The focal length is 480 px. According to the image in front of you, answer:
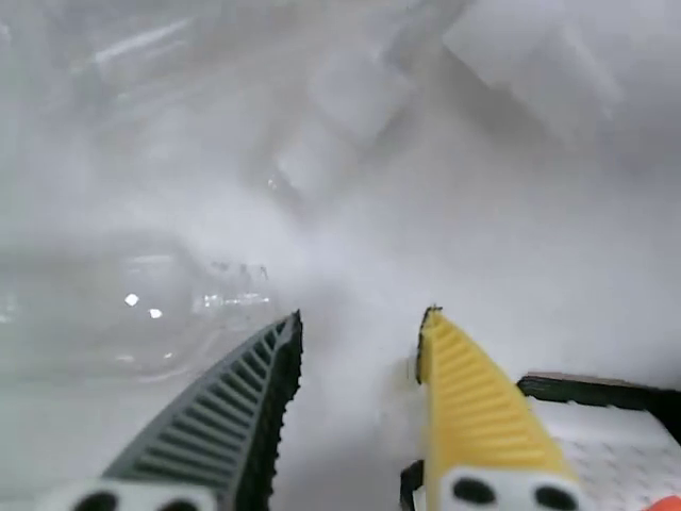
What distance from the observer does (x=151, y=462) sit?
0.081m

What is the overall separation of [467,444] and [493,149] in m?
0.091

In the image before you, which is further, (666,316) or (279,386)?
(666,316)

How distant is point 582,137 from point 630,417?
0.096 metres

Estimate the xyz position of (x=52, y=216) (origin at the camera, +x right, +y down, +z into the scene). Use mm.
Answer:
(-91, -14, 153)

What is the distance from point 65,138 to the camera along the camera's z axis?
143 millimetres

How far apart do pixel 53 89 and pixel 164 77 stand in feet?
0.106

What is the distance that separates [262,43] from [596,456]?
0.533ft

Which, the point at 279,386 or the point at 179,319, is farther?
the point at 179,319

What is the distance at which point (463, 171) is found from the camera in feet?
0.474

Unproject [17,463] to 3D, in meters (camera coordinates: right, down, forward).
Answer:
(-0.133, 0.084, 0.197)

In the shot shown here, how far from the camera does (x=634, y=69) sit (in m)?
0.132

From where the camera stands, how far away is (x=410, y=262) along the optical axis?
0.156 metres

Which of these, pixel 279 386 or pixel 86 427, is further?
pixel 86 427

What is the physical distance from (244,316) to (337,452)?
0.228 ft

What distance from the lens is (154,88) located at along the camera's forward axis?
13.7 cm

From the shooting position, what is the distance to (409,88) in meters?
0.135

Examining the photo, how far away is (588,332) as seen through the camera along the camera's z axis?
0.543 ft

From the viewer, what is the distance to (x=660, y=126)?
13.8 cm

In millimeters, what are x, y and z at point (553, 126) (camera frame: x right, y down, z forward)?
(61, -39, 139)

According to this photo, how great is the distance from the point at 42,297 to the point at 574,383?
187mm
